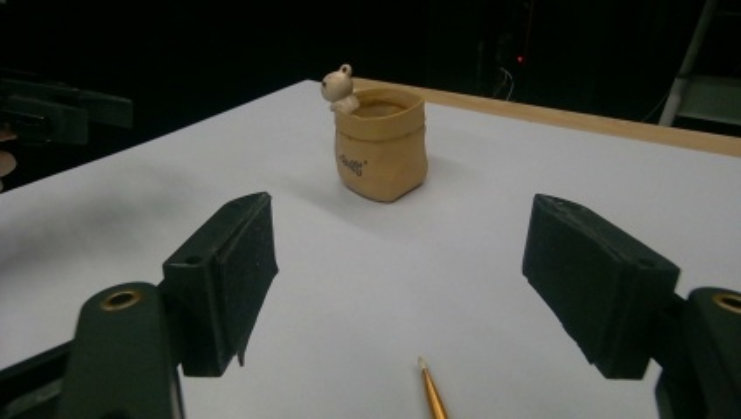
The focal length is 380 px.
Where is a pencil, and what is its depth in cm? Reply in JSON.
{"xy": [434, 397], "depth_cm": 17.5}
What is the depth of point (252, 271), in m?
0.089
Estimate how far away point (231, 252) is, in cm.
7.7
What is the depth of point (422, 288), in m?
0.239
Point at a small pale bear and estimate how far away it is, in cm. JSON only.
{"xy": [338, 95], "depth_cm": 30.2}
